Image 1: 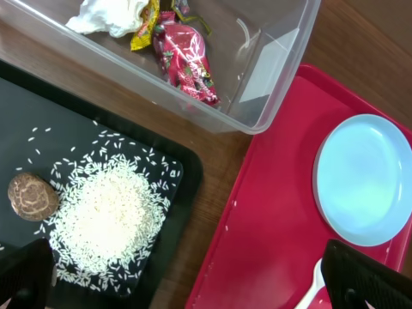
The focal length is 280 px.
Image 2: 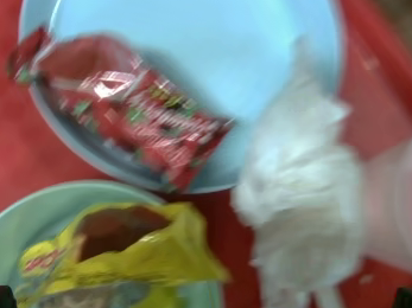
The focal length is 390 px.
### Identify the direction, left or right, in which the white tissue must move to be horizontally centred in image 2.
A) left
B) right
A

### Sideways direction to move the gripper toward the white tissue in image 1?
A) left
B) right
A

